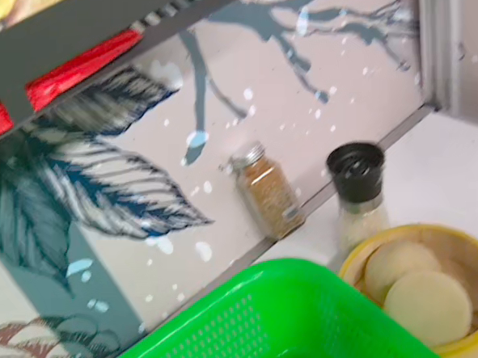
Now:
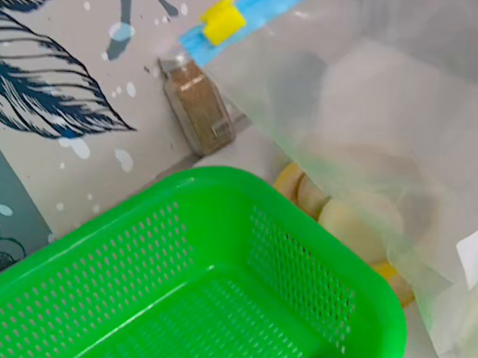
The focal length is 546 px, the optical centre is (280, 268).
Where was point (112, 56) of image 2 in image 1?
[190, 161]
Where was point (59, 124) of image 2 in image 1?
[146, 226]
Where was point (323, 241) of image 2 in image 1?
[387, 327]
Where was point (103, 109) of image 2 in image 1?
[184, 208]
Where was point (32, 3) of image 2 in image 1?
[120, 128]
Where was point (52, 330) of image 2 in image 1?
out of view
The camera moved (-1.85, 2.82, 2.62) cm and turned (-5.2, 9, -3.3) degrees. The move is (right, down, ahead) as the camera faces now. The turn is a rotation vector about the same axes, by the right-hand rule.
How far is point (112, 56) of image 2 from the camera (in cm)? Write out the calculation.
In image 1: (190, 161)
Lens distortion: small, but non-square pixels can throw off triangulation
Depth ≈ 59.2 cm
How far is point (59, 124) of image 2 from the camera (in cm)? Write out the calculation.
In image 1: (146, 226)
Lens distortion: small, but non-square pixels can throw off triangulation
Depth ≈ 57.8 cm
